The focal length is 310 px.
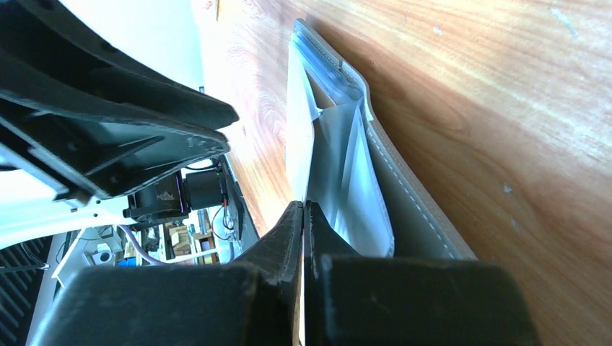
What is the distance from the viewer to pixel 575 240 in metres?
0.068

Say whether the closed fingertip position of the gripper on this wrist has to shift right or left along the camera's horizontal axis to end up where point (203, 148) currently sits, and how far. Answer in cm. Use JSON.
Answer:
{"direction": "left", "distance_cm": 5.1}

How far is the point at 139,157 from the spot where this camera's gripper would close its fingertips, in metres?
0.102

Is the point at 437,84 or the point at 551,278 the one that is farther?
the point at 437,84

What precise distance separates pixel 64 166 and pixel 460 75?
191mm

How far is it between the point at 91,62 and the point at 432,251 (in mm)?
191

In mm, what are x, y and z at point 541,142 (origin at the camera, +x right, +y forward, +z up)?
(55, 71, 7)

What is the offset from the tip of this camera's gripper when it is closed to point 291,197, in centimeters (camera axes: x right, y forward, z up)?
(-0.3, 9.6, -0.2)

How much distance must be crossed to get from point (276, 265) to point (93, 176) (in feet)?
0.511

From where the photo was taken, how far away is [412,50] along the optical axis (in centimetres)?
10.3

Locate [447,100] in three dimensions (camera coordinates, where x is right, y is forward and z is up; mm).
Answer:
(43, 93, 21)

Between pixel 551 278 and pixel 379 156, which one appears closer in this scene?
pixel 551 278

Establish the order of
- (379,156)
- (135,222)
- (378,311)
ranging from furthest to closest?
(135,222), (379,156), (378,311)

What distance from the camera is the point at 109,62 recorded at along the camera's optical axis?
6.68 inches

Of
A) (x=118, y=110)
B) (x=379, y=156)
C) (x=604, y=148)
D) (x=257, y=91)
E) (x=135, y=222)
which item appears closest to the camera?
(x=604, y=148)

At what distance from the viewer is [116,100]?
18.3cm

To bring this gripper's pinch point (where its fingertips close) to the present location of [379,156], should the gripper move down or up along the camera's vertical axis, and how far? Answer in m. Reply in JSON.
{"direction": "up", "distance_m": 0.023}

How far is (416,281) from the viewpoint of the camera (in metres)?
0.033

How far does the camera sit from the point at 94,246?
2.958ft

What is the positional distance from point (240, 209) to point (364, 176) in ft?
1.149

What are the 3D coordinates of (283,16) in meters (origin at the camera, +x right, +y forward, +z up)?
(-0.012, 0.199, 0.100)

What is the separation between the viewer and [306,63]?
0.473ft

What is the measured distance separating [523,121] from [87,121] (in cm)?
19.1

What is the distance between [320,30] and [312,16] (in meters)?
0.011

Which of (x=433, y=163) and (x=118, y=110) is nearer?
(x=433, y=163)

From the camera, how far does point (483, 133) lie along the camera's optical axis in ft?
0.274

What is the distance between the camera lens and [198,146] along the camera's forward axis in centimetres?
17.8
